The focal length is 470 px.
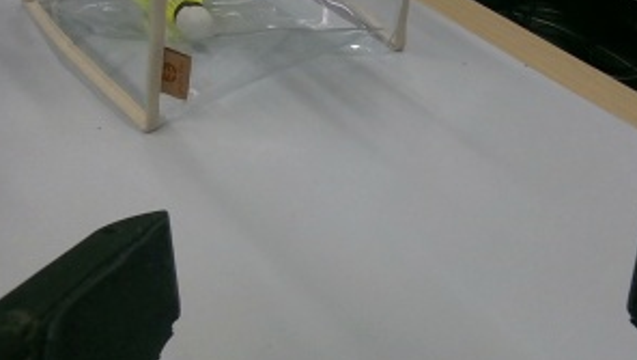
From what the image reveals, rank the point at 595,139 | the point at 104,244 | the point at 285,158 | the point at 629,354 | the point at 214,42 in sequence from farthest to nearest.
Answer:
the point at 214,42 → the point at 595,139 → the point at 285,158 → the point at 629,354 → the point at 104,244

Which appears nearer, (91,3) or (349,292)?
(349,292)

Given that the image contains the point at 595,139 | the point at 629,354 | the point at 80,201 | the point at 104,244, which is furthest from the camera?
the point at 595,139

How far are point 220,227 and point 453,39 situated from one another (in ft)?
0.95

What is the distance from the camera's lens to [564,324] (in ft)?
0.79

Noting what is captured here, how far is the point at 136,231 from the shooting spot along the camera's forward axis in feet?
0.26

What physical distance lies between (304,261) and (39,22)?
306mm

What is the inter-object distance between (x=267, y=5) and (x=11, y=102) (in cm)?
22.4

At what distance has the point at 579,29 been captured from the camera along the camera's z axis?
67.70 inches

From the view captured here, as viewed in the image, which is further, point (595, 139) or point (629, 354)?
point (595, 139)

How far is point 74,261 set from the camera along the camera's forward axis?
7.0 cm

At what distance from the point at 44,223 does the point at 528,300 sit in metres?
0.28

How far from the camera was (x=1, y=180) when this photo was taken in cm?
29.5

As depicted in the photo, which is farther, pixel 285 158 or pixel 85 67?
pixel 85 67

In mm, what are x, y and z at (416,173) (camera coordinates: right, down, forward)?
(67, -4, 315)

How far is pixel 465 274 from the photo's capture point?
10.31 inches

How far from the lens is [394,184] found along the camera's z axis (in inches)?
12.10

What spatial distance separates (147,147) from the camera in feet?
1.04

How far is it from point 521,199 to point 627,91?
0.776ft

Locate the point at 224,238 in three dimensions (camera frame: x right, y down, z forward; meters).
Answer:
(-0.053, 0.034, 0.273)

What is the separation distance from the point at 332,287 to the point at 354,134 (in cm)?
12.6

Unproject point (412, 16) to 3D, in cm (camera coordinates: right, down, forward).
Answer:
(9.4, -16.2, 46.2)

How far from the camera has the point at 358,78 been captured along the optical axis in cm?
38.5
